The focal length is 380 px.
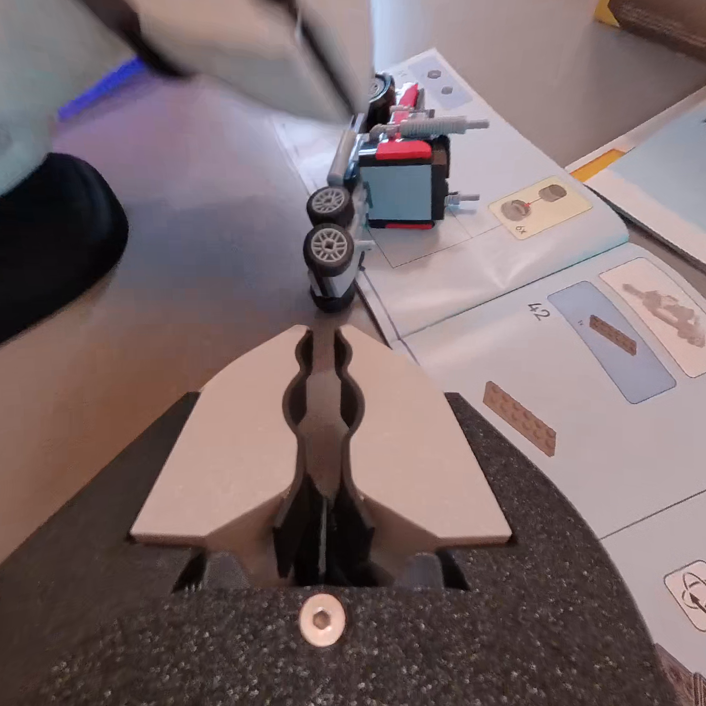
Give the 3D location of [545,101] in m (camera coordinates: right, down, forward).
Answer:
(0.116, -0.154, 0.243)

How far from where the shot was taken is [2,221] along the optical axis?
0.704ft

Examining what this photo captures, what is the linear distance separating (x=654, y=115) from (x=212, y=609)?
1.013ft

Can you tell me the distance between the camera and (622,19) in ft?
0.862

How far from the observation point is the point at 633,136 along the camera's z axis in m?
0.222

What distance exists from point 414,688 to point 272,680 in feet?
0.054

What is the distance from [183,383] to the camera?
0.181m

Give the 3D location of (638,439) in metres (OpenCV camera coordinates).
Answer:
(0.107, 0.033, 0.154)

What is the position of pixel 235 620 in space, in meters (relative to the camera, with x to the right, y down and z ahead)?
(-0.015, 0.035, 0.049)

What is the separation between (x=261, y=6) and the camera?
0.282 ft

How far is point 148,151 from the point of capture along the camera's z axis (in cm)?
26.3

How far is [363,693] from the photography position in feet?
0.144

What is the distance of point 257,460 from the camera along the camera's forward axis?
0.076 meters

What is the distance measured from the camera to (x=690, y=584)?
13.3 centimetres

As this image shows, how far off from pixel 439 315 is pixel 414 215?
54 millimetres
